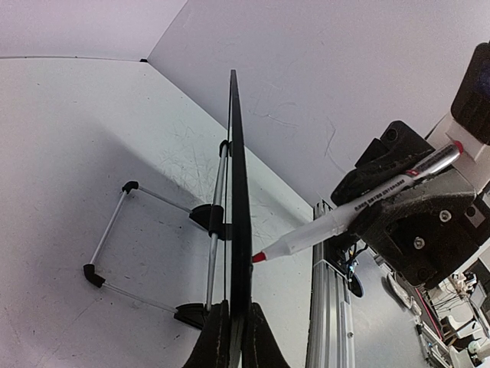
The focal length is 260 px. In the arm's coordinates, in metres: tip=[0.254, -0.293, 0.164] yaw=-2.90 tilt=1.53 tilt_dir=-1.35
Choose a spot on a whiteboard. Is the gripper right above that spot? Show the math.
Whiteboard: at (239, 176)
Spot straight below the gripper: below the image
Error right in the image ≈ -0.027 m
Error up in the image ≈ 0.027 m
Image right, in the arm's axes = (cos(yaw), sin(yaw)) = (cos(-2.90), sin(-2.90)) = (-0.971, -0.239)
Image up, in the arm's axes = (-sin(yaw), cos(yaw)) = (0.239, -0.971)
Move = error right × image right + error up × image up = -0.027 × (-0.971, -0.239) + 0.027 × (0.239, -0.971) = (0.033, -0.020) m
New position = tip + move = (0.254, -0.293) + (0.033, -0.020) = (0.287, -0.313) m
Distance to move = √(0.033² + (-0.020)²) = 0.039 m
Lined up (within 0.02 m)? 0.039 ≥ 0.02, so no
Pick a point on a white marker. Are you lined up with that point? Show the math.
White marker: at (325, 226)
Spot straight below the gripper: below the image
Error right in the image ≈ 0.007 m
Error up in the image ≈ 0.015 m
Image right, in the arm's axes = (cos(yaw), sin(yaw)) = (cos(-2.90), sin(-2.90)) = (-0.971, -0.239)
Image up, in the arm's axes = (-sin(yaw), cos(yaw)) = (0.239, -0.971)
Move = error right × image right + error up × image up = 0.007 × (-0.971, -0.239) + 0.015 × (0.239, -0.971) = (-0.003, -0.016) m
New position = tip + move = (0.254, -0.293) + (-0.003, -0.016) = (0.251, -0.309) m
Distance to move = √((-0.003)² + (-0.016)²) = 0.016 m
Lined up (within 0.02 m)? 0.016 < 0.02, so yes
